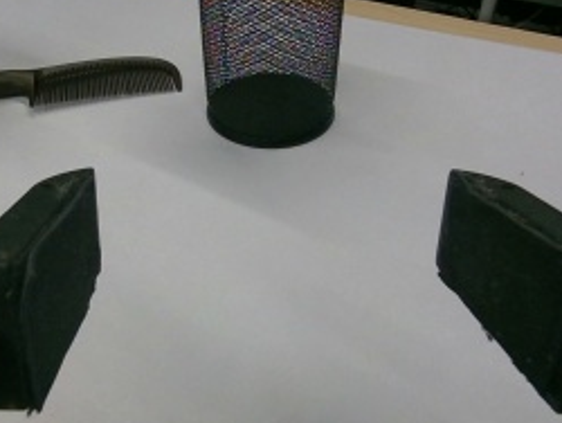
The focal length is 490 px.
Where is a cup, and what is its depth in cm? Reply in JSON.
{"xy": [261, 84], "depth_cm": 27.0}
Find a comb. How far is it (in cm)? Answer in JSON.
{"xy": [113, 77], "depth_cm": 35.5}
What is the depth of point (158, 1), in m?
0.494
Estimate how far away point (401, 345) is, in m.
0.194
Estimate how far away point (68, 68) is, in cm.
36.0
